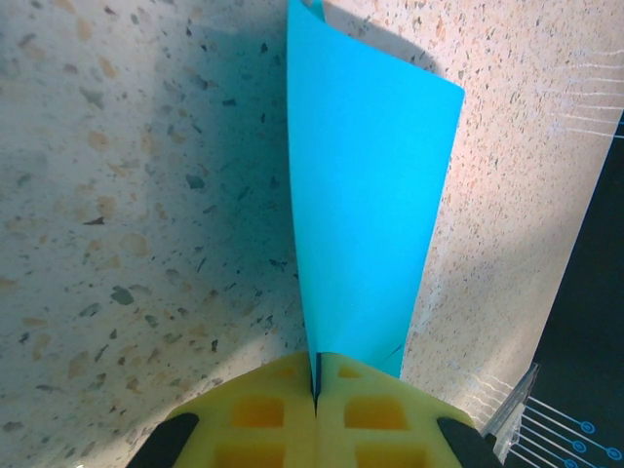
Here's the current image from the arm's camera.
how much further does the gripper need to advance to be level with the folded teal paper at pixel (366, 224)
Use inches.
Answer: Close to 1.4 in.
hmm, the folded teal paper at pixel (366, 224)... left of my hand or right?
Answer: From what I can see, right.
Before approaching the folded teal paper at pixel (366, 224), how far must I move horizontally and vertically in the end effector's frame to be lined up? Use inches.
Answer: Go 0.6 in to the right and 0.9 in up.
